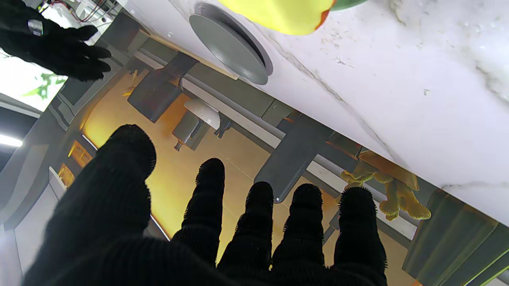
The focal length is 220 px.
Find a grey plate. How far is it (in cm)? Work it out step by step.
Pixel: (227, 45)
Opposite edges: (192, 14), (267, 81)
Span in the image = sqrt((267 - 192)^2 + (81 - 14)^2) = 101 px
True span: about 17.6 cm
Depth = focal length * true span / span in the image = 220 * 17.6 / 101 = 38.3 cm
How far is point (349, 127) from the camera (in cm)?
39.9
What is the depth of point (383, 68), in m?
0.210
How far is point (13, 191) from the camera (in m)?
0.934
